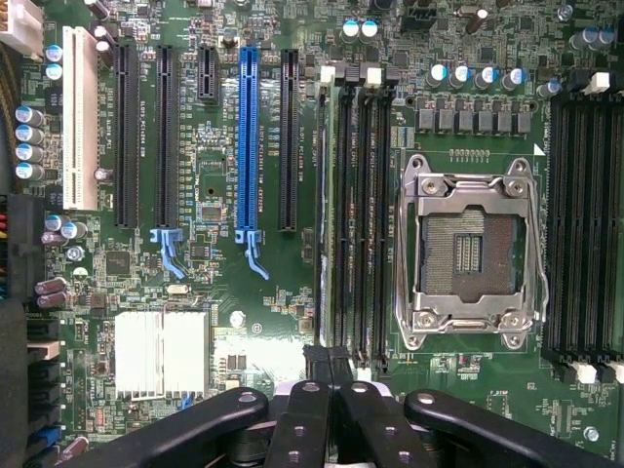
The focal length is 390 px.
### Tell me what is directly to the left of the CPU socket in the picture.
A bank of long, dark memory slots is directly to the left of the CPU socket.

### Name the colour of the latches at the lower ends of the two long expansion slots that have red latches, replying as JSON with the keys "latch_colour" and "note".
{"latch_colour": "blue", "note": "The latches are light blue, not red."}

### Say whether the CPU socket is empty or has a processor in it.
empty, no processor

### Taking 40 centimetres as the threshold, is the CPU socket @ 471,255 beyond it from the camera? Answer yes or no.
No.

### Need depth of the spot at 109,230 from the camera.
19.8 centimetres.

### Judge whether the motherboard @ 224,311 lies more than 30 centimetres away from the camera. Answer yes or no.
No.

